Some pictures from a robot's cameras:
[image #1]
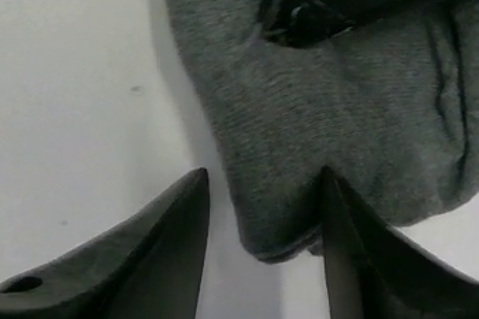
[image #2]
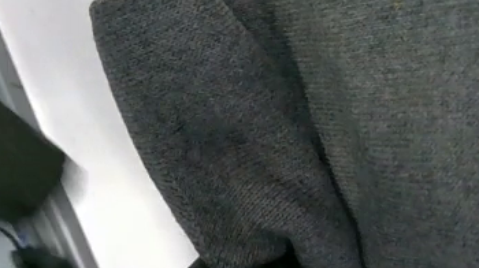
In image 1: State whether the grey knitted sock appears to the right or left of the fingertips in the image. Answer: Right.
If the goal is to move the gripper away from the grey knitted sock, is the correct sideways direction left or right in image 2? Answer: Left.
